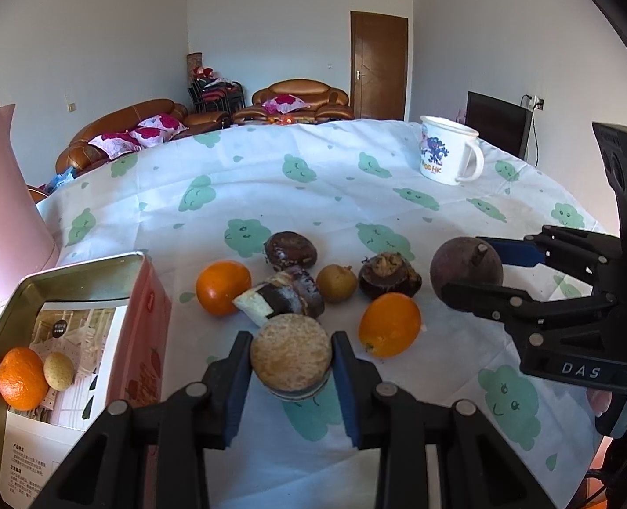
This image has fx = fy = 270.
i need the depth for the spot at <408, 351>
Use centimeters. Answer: 15.4 centimeters
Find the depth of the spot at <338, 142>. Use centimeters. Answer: 40.4 centimeters
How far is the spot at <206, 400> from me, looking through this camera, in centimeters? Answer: 6.8 centimeters
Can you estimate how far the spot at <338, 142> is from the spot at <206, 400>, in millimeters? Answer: 410 millimeters
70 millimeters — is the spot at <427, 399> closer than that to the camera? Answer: no
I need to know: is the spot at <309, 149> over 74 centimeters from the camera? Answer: no
